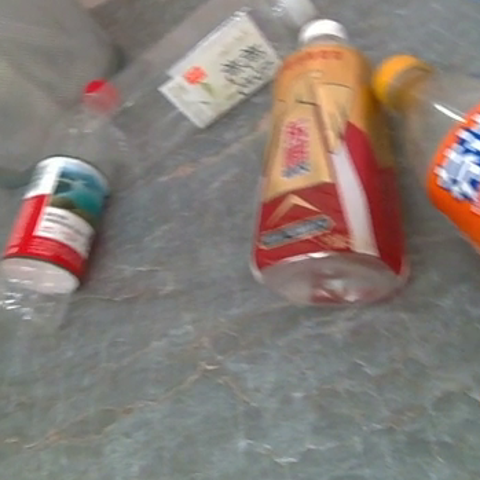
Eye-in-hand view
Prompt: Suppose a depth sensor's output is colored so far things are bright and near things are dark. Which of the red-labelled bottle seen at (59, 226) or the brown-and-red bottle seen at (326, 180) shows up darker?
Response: The brown-and-red bottle.

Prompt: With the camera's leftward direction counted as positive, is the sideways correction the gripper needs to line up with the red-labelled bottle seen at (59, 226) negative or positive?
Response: Positive.

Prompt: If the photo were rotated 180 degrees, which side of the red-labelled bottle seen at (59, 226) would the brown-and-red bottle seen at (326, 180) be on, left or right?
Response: Left.

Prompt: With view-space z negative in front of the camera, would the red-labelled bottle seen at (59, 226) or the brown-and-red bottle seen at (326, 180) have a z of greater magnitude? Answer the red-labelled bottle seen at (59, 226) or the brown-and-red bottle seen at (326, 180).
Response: The red-labelled bottle.

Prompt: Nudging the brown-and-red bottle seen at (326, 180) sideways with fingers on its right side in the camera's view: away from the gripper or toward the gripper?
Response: Toward the gripper.

